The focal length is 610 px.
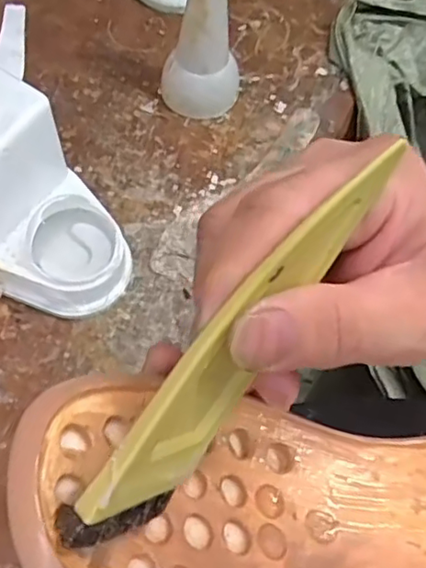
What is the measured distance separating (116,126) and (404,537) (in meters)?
0.423

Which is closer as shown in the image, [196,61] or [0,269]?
[0,269]

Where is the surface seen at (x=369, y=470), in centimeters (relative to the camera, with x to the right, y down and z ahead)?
(6.0, 7.3, 24.1)

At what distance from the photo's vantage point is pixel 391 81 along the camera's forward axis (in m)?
0.605

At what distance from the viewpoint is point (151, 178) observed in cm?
52.3

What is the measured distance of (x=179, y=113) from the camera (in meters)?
0.558

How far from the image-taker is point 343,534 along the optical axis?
0.737 ft

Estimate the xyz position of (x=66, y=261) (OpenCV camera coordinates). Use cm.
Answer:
(-11.1, -1.6, 45.1)

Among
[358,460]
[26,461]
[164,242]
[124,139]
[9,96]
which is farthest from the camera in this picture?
[124,139]

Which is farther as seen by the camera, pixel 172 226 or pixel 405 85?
pixel 405 85

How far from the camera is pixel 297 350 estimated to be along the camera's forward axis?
0.163m

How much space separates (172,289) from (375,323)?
31.3 cm

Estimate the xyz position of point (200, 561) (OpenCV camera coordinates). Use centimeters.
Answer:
(-0.4, 8.8, 19.0)

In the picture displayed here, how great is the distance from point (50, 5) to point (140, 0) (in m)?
0.091

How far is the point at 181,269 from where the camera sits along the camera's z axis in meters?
0.480

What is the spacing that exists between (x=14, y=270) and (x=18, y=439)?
0.277 meters

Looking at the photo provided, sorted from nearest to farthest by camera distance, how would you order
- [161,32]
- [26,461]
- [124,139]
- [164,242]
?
1. [26,461]
2. [164,242]
3. [124,139]
4. [161,32]

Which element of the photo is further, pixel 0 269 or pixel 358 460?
pixel 0 269

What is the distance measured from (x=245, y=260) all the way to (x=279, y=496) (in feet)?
0.345

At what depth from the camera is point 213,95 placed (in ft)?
1.789

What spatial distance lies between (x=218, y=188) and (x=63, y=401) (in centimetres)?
36.3

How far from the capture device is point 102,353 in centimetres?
44.3

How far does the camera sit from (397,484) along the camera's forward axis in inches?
9.52
